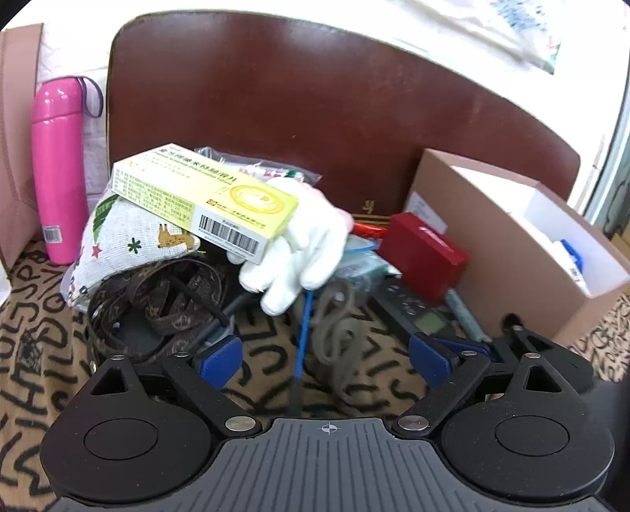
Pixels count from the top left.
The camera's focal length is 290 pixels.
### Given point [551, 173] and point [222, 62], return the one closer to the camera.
point [222, 62]

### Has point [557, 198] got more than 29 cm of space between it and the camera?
yes

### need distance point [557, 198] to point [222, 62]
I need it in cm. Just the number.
55.4

